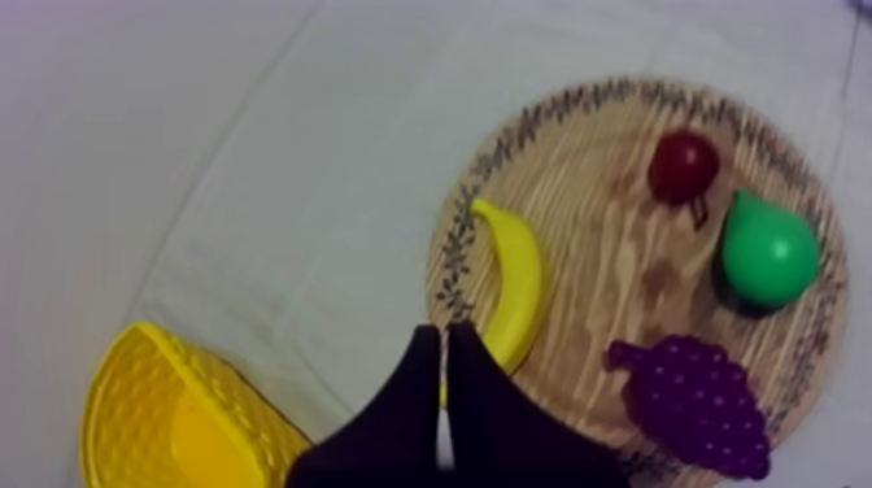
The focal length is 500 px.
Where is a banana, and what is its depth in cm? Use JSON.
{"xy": [515, 279], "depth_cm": 35.3}
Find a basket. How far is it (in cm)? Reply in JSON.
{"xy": [162, 421], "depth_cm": 45.1}
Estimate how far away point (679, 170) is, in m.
0.33
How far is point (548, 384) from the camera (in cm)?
35.4
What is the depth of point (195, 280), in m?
0.52
